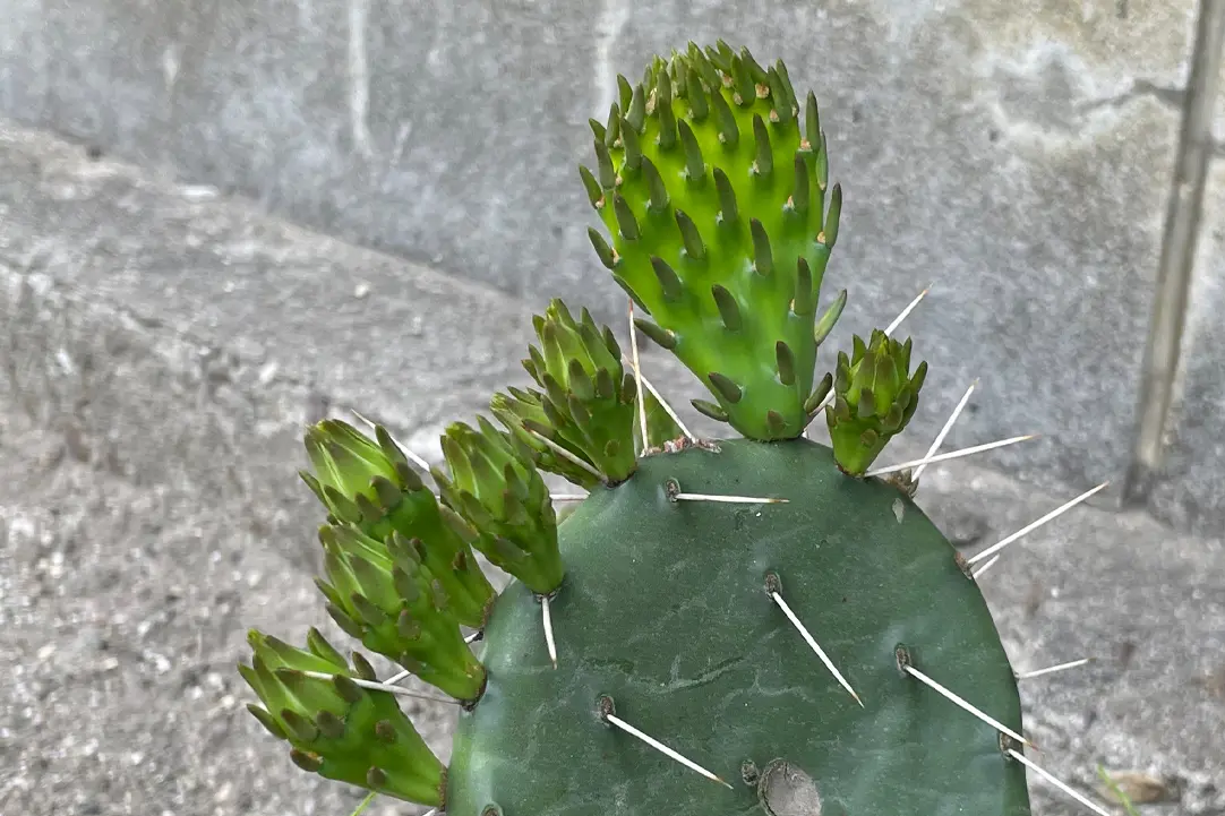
Estimate the flat cactus segment at [720, 225]'s real width, not how big it looks in the image. [m] Use a full sentence.
Answer:
The real-world width of the flat cactus segment at [720, 225] is close to 0.045 m.
What's the depth to the green cactus pad at [745, 669] in m? Use a full sentence.
Answer:
The depth of the green cactus pad at [745, 669] is 0.358 m.
Whats the length of the flat cactus segment at [720, 225]
[m] Use a full sentence.
Answer:
The physical length of the flat cactus segment at [720, 225] comes to roughly 0.074 m.
Work out how far the flat cactus segment at [720, 225] is from the camera's viewpoint. [m] Use a full sentence.
Answer:
The distance from the camera to the flat cactus segment at [720, 225] is 0.351 m.
